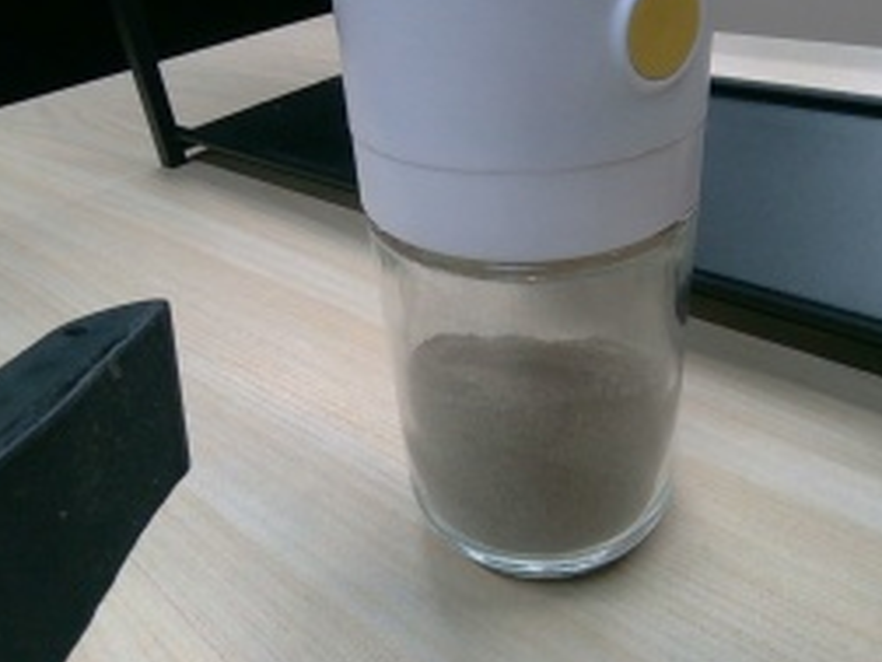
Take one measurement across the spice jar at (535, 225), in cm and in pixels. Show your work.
True size ≈ 5.4 cm
Edges: (372, 225), (691, 225)
Apparent size = 691 − 372 = 319 px
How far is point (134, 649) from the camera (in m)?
0.159
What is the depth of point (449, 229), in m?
0.119
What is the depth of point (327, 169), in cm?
35.3
